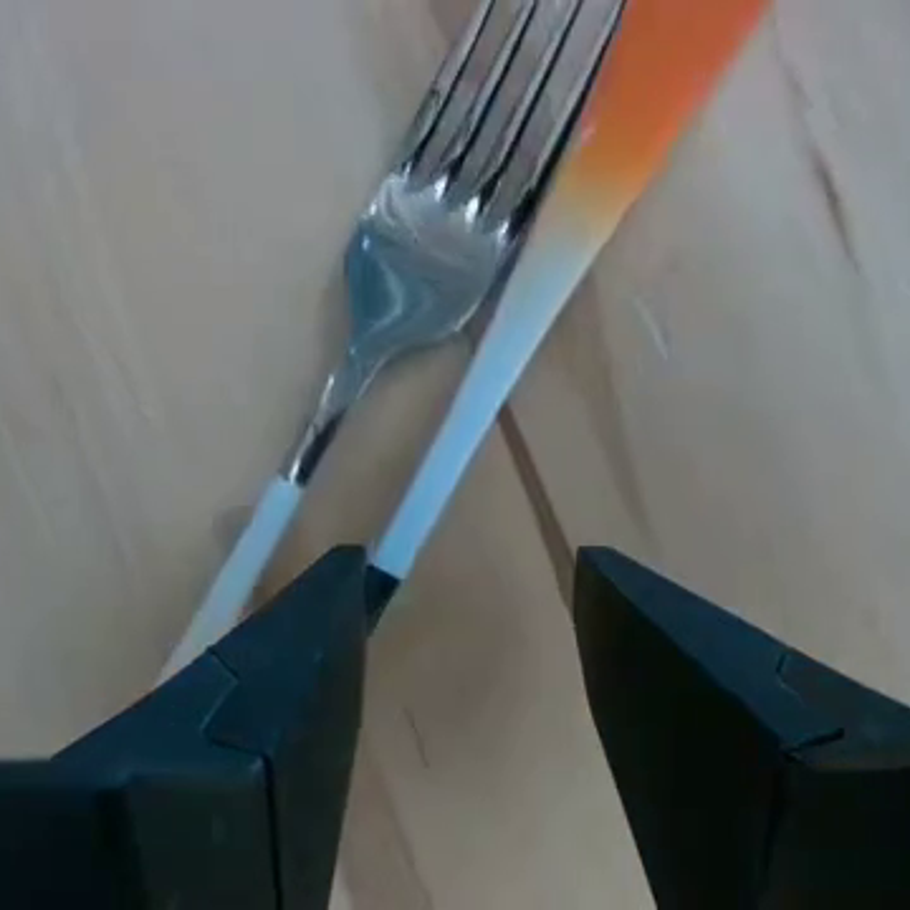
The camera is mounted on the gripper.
the silver fork distance from fingertips: 5.1 centimeters.
